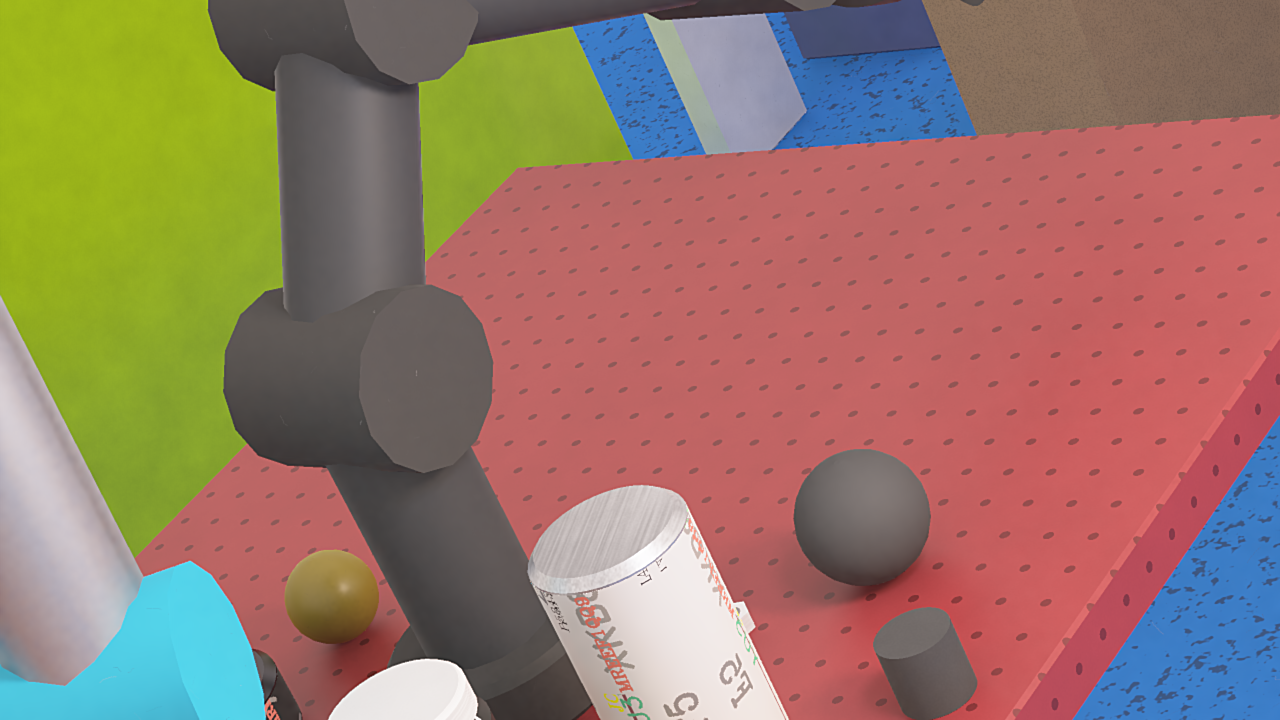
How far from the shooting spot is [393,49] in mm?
1407

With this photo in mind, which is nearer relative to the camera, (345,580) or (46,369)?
(345,580)

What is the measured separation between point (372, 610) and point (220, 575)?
0.14 meters

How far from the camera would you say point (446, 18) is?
4.687 ft

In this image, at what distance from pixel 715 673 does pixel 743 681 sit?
0.052ft

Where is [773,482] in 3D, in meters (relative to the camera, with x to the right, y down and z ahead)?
(0.060, 0.055, 1.589)

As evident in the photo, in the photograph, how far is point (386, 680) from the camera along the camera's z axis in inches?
53.63

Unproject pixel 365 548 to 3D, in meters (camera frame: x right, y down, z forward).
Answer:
(-0.130, 0.090, 1.691)

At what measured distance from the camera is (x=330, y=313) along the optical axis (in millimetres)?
1422

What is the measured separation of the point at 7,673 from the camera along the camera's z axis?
1306 millimetres

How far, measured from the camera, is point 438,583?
1465 mm

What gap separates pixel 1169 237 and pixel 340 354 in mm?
431

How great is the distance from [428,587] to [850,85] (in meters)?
2.16

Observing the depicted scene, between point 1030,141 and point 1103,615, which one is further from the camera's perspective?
point 1030,141

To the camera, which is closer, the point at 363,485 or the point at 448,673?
the point at 448,673

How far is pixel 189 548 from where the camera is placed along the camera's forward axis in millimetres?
1766

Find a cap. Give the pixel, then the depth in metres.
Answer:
[925, 663], 1.370 metres

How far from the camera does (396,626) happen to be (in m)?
1.61
